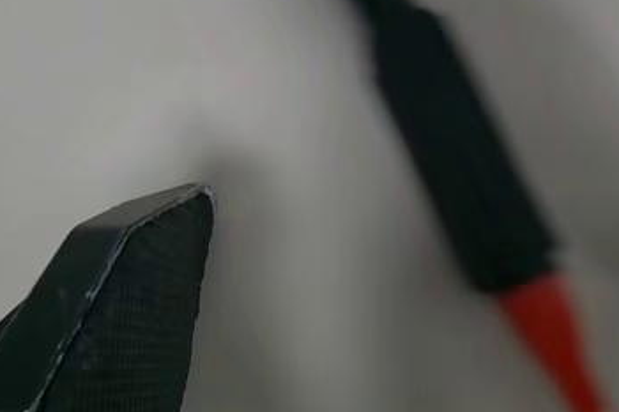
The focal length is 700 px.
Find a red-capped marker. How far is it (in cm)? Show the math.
Pixel: (494, 223)
Edge pixels: (398, 125), (474, 87)
Span in the image = √((474 - 398)² + (125 - 87)²) = 85 px
Actual span ≈ 1.3 cm
Depth = focal length × actual span / span in the image = 700 × 1.3 / 85 = 10.7 cm
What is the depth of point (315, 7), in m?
0.115
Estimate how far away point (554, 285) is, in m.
0.101
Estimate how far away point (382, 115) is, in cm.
11.3
